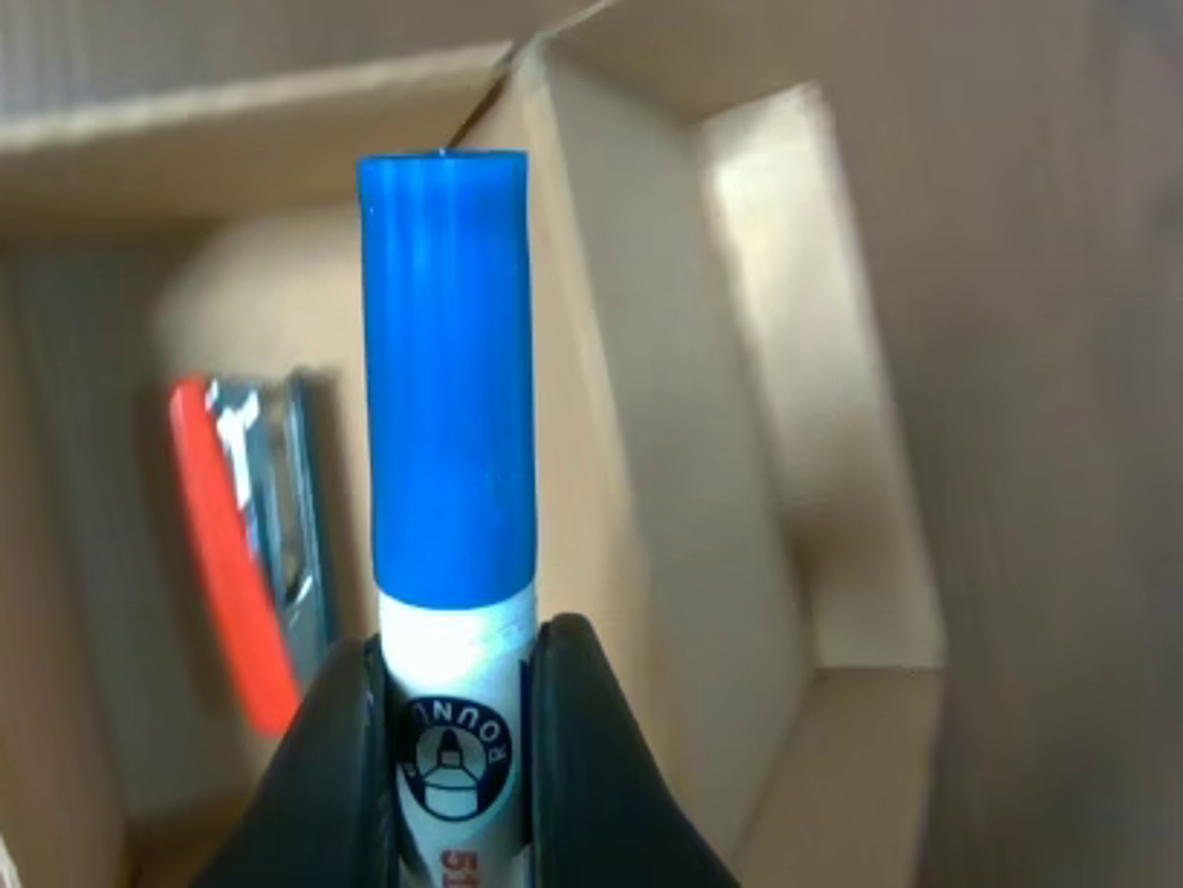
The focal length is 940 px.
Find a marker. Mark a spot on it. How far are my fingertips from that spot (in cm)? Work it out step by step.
Where the fingertips would meet: pixel (455, 708), depth ≈ 9.5 cm
Marker: pixel (443, 198), depth ≈ 7.7 cm
Forward = object depth - fingertip depth = 7.7 - 9.5 = -1.8 cm
Right of the fingertips ≈ -0.1 cm
Down from the fingertips ≈ -4.8 cm
Straight-line distance = √(forward² + right² + down²) = √((-1.8)² + (-0.1)² + (-4.8)²) = 5.1 cm
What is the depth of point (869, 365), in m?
0.314
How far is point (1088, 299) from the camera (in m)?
0.367
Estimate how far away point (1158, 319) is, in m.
0.374
